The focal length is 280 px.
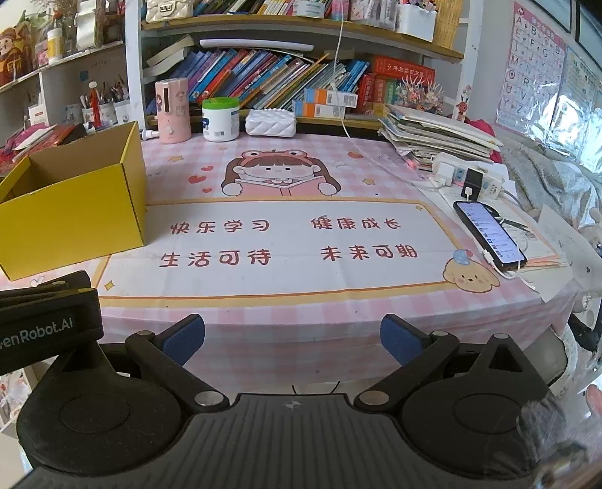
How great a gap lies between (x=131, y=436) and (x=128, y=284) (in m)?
0.30

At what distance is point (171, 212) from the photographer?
0.40 meters

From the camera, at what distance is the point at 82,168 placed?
1.330 feet

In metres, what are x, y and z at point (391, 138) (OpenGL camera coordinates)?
(0.238, 0.269, -0.606)

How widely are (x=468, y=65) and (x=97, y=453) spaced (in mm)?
1006

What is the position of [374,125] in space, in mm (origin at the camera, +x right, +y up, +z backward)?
(247, 373, -759)

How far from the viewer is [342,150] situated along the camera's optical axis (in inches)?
25.88

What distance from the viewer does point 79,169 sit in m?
0.40

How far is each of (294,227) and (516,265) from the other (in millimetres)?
365

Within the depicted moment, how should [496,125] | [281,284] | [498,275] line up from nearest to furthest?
[281,284]
[498,275]
[496,125]

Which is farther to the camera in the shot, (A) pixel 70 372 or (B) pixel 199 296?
(B) pixel 199 296

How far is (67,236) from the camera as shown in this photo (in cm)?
27.4

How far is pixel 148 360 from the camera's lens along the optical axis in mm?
69

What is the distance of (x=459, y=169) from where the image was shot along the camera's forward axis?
0.54m

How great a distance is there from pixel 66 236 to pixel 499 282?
603 mm

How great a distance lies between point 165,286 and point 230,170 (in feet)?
1.00

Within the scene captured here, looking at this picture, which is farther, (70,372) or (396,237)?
(396,237)

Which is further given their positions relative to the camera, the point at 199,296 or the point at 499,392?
the point at 199,296

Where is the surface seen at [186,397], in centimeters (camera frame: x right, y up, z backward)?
(-2.4, -3.4, -5.5)

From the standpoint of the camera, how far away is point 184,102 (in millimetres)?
597

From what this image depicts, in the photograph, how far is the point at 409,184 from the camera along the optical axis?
21.54 inches

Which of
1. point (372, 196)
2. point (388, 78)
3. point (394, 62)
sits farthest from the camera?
point (388, 78)

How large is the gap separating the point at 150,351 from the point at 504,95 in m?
1.55
